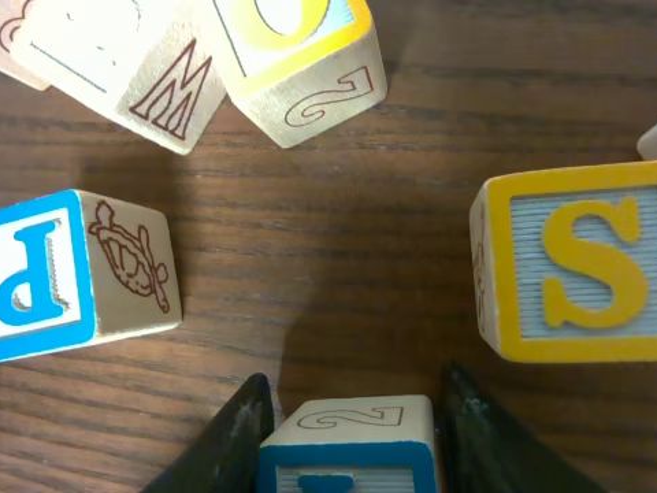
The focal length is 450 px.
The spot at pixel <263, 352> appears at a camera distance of 10.7 cm.
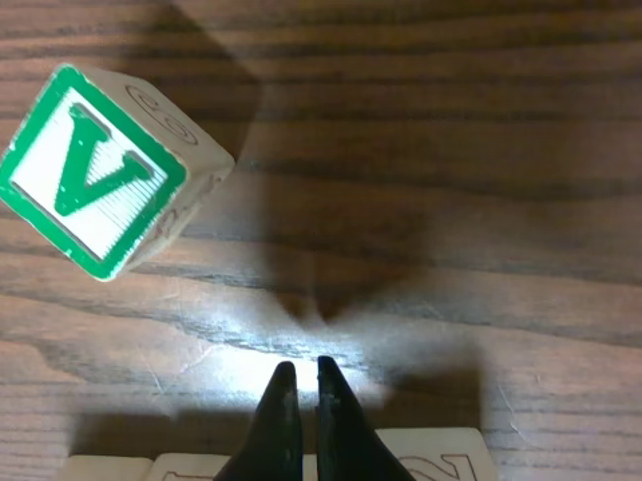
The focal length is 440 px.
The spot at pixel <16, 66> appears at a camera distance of 10.1 cm.
